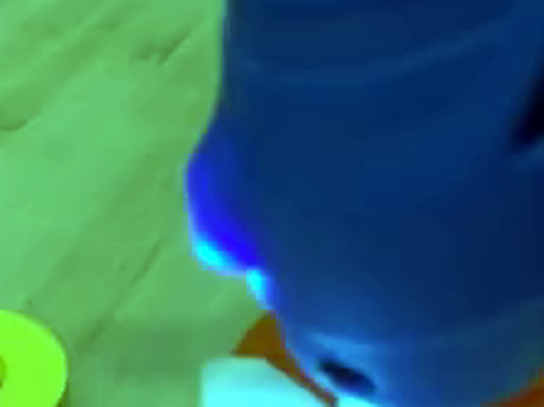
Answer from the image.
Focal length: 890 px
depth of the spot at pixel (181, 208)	20 inches
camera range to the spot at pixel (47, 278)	18 inches
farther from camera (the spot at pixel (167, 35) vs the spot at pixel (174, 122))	the spot at pixel (167, 35)
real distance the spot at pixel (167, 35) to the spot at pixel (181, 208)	10 inches
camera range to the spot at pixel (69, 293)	17 inches
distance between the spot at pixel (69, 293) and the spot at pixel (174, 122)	8 inches
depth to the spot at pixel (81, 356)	16 inches
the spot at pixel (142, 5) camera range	31 inches
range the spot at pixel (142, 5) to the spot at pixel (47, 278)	16 inches
